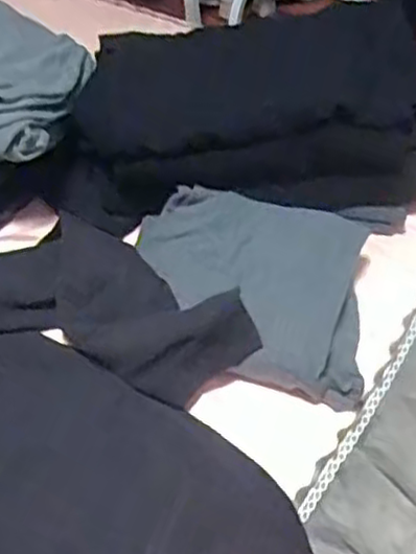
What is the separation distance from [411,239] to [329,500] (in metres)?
0.302

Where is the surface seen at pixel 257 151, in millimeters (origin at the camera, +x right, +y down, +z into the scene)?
(52, -131, 795)

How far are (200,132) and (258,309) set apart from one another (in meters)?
0.212

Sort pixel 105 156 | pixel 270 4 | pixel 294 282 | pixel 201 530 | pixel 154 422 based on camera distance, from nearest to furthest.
pixel 201 530
pixel 154 422
pixel 294 282
pixel 105 156
pixel 270 4

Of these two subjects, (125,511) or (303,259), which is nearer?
(125,511)

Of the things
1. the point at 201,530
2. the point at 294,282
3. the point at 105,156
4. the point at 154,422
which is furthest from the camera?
the point at 105,156

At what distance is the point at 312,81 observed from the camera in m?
0.791

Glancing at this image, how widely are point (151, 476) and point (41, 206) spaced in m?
0.381

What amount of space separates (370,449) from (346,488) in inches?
2.04

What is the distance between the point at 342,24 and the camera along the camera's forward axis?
2.673ft

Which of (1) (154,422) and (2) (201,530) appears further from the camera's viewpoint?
(1) (154,422)

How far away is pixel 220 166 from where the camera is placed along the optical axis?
79.6 cm

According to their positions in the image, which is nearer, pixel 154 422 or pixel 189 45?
pixel 154 422

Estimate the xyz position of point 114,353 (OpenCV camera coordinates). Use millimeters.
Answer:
(-88, 73, 697)

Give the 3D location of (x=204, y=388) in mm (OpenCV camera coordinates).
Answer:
(-3, 106, 696)

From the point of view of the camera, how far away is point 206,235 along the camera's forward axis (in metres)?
0.757

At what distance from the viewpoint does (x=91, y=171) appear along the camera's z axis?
0.816 meters

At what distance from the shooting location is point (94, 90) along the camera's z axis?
0.809m

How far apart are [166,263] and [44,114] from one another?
0.630ft

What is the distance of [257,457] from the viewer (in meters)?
0.650

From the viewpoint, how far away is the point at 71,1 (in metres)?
1.266

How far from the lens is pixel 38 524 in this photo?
0.588 metres

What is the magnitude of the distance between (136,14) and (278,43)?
46.4 cm
